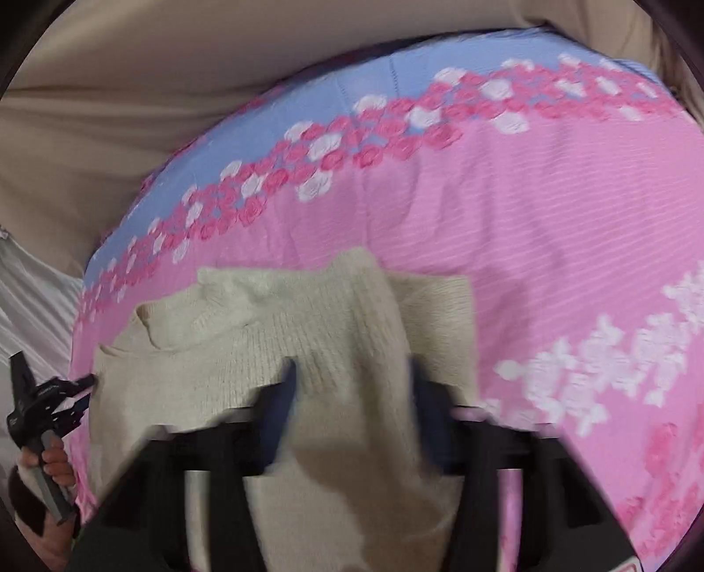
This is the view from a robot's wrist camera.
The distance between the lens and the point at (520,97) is 7 inches.
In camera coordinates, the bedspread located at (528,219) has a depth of 6 inches.
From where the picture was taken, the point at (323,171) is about 9 inches away.
